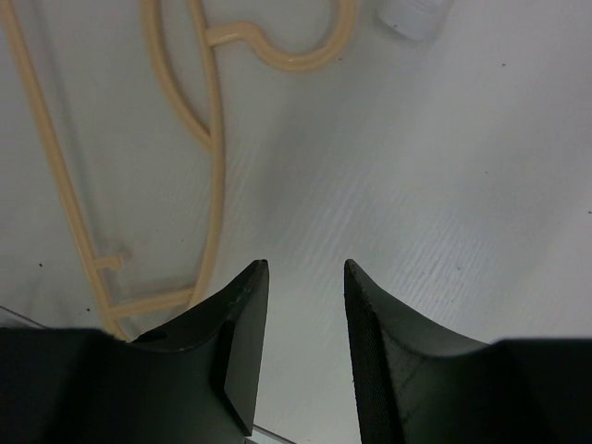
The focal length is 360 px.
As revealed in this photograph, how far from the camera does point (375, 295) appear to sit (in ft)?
0.338

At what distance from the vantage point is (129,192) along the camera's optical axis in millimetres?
235

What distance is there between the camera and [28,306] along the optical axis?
251mm

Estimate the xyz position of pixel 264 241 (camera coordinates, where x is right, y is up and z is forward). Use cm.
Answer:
(-2.4, -1.2, 23.5)

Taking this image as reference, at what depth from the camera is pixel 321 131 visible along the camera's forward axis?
223mm

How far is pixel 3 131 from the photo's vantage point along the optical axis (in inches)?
9.12

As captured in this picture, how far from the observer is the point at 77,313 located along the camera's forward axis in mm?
250

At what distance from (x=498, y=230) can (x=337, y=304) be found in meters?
0.113

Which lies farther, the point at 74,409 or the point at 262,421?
the point at 262,421

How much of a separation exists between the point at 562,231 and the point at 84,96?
12.33 inches

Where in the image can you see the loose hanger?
(296, 64)

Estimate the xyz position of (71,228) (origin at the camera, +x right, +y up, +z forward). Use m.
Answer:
(-0.150, -0.004, 0.235)

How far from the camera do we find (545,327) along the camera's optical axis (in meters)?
0.235

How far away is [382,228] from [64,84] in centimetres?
22.1

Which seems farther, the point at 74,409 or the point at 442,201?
the point at 442,201

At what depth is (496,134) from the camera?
0.218 meters

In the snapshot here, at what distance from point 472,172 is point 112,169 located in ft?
0.748

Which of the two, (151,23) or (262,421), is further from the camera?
(262,421)
